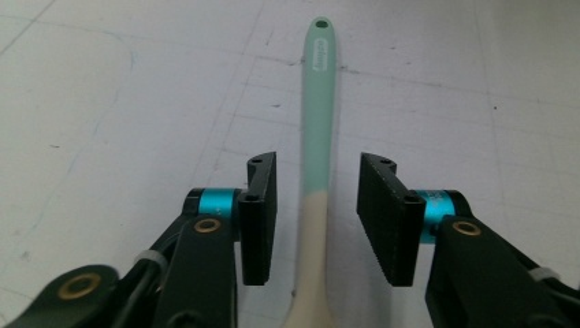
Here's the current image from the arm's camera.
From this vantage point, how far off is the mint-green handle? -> 5.7 in
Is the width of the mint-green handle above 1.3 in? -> Nope
